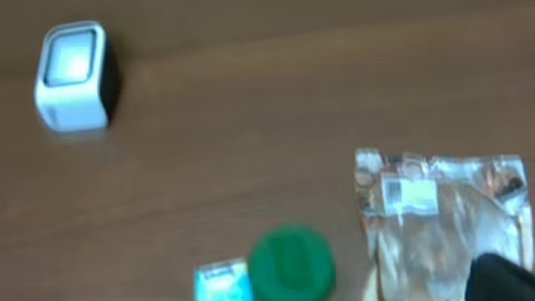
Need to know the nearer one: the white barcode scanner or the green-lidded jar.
The green-lidded jar

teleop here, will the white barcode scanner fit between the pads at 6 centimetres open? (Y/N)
N

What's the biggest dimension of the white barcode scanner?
14.8 centimetres

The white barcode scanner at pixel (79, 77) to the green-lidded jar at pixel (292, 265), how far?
38.6 centimetres

